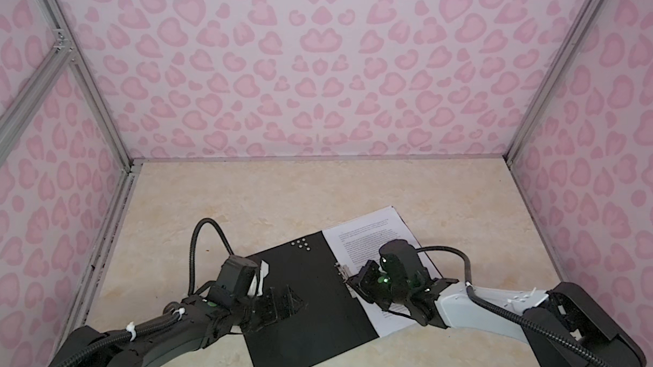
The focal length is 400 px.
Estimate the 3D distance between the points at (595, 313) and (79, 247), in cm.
107.3
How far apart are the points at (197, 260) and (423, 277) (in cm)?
41.0
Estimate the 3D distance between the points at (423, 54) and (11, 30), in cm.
91.0
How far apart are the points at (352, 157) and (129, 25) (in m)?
0.699
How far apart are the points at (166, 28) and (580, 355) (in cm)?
98.6
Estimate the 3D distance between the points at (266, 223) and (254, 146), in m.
0.274
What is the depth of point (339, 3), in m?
0.919
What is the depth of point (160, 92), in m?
1.093
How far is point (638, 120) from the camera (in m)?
0.821
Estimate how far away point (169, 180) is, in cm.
119.1
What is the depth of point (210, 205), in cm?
113.3
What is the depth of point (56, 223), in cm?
94.3
